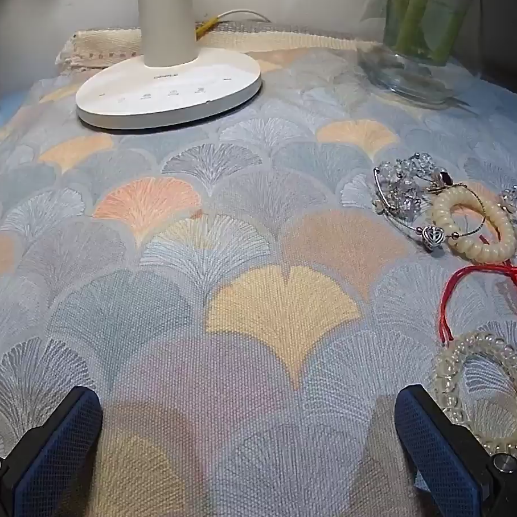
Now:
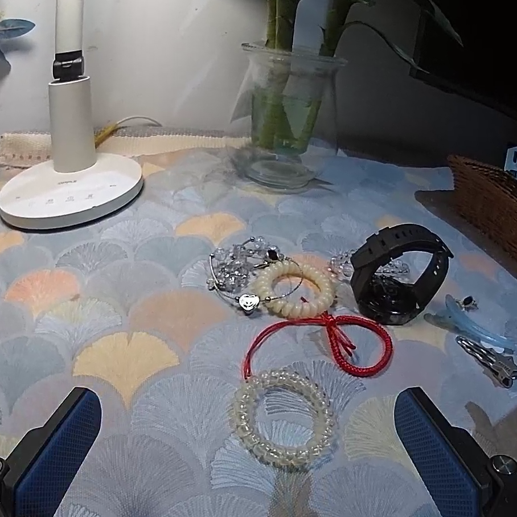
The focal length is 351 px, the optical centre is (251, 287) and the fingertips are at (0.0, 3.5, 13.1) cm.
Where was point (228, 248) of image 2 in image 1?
[394, 162]
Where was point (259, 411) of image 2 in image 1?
[461, 387]
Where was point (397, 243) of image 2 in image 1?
out of view
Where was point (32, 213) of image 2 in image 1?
[123, 110]
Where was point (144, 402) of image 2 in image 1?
[319, 373]
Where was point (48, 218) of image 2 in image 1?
[146, 115]
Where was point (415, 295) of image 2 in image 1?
out of view
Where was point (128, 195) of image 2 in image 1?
[248, 90]
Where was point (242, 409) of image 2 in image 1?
[448, 386]
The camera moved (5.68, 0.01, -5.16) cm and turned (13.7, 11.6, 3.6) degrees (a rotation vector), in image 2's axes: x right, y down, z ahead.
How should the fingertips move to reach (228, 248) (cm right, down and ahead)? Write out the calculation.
Same point in image 1: (394, 162)
Lens distortion: too large to triangulate
Estimated depth ≈ 27.6 cm
Right of the camera = (x − centre x) × depth ÷ focal length = (228 − 251) × 27.6 ÷ 351 = -1.8 cm
Down from the camera = (y − centre y) × depth ÷ focal length = (248 − 287) × 27.6 ÷ 351 = -3.1 cm
From the fingertips = (right, down, depth) − fingertips = (-1.8, -3.1, 27.6) − (0.0, 3.5, 13.1) = (-1.8, -6.6, 14.5) cm
Is that point where the fingertips would close? no
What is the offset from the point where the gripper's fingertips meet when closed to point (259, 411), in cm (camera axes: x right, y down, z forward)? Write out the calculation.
Same point in image 1: (461, 387)
Lens distortion: too large to triangulate
Estimated depth ≈ 16.9 cm
Right of the camera ≈ 0.4 cm
Down from the camera ≈ 6.2 cm
From the fingertips = (right, down, depth) − fingertips = (0.4, 6.2, 16.9) − (0.0, 3.5, 13.1) = (0.4, 2.7, 3.8) cm
Is that point where the fingertips would close? no
